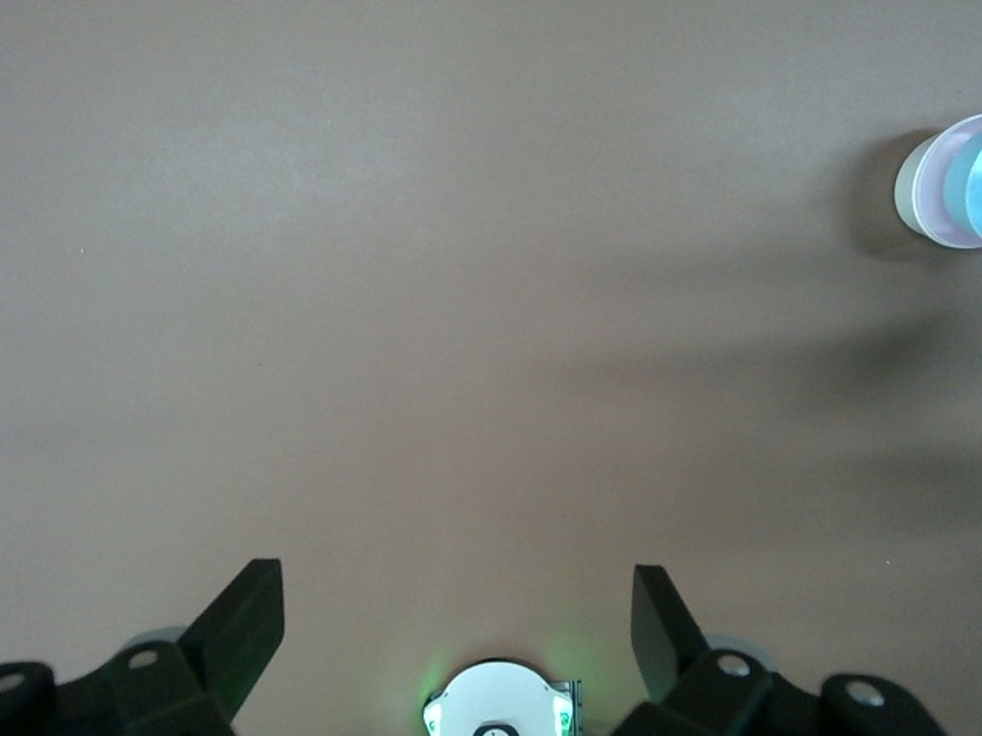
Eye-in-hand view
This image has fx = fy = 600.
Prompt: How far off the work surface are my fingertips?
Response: 469 millimetres

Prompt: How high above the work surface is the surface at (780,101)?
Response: 0 millimetres

